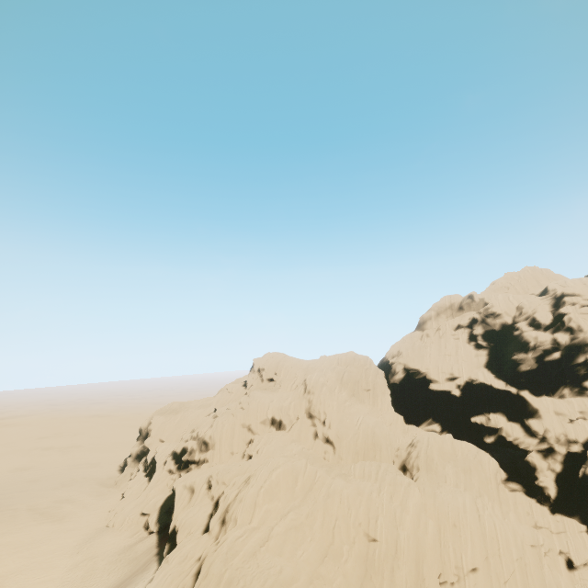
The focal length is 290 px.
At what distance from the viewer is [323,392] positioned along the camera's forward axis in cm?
5138

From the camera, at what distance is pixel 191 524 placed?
3334 cm

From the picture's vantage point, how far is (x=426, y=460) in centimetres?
4303

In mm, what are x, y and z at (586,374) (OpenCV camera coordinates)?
(44043, 12100, 44250)

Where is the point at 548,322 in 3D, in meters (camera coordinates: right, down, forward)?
(41.81, 4.60, 48.22)

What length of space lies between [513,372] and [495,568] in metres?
28.2

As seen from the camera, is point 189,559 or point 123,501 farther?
point 123,501

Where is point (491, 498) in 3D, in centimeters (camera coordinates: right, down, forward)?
(2776, 2866, 4122)

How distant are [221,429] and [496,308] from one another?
56.1 meters

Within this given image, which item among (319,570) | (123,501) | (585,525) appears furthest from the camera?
(123,501)

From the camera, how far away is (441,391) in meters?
56.2

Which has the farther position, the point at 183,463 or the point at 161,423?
the point at 161,423

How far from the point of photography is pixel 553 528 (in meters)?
38.5

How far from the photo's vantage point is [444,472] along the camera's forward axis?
137 ft

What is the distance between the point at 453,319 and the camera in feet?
215

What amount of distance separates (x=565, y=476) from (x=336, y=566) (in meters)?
35.8

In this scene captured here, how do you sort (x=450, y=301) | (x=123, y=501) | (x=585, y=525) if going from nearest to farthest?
(x=585, y=525) < (x=123, y=501) < (x=450, y=301)

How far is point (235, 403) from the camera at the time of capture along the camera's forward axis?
53531 mm

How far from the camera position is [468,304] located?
65062 millimetres

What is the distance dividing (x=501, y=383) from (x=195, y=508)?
50.2 metres

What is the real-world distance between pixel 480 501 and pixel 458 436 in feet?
52.2

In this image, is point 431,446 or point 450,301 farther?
point 450,301

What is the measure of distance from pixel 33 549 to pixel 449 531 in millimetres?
52120
